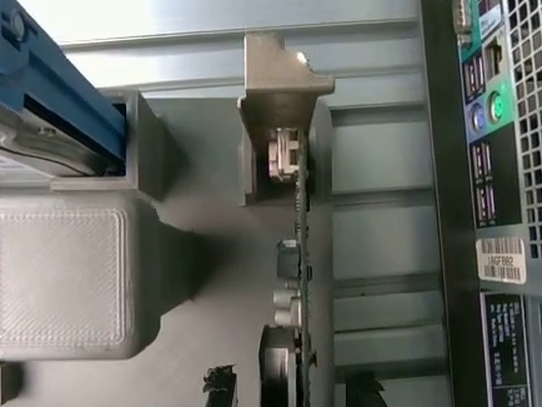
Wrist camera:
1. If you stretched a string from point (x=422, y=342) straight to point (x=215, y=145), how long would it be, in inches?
It's about 5.2 inches.
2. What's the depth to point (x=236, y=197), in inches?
8.8 inches, roughly.
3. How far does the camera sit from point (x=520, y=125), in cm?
Looks like 17.5 centimetres.
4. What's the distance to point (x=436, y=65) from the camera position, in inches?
Maybe 8.6 inches.
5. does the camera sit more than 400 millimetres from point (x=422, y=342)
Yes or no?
no
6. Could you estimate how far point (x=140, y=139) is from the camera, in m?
The camera is 0.190 metres from point (x=140, y=139).
